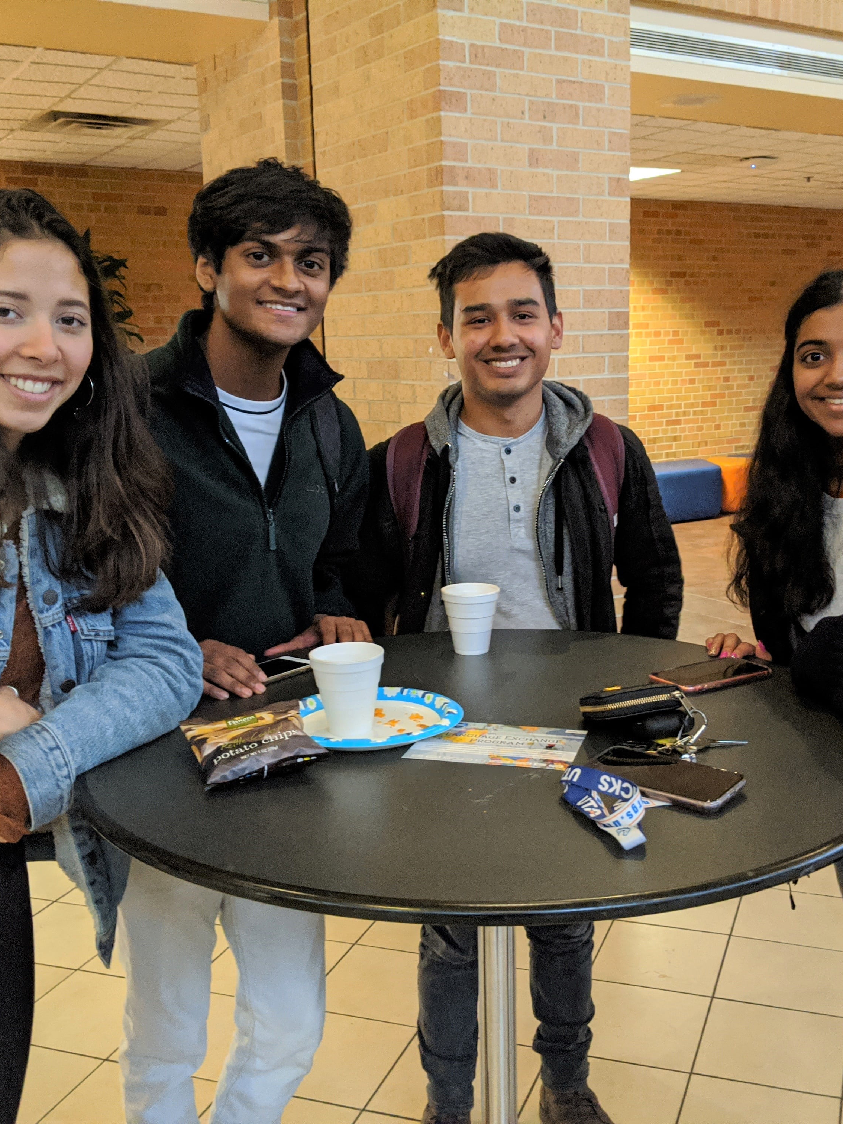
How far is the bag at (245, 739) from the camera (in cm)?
124.6
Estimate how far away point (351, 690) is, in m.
1.254
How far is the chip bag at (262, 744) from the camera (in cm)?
124.6
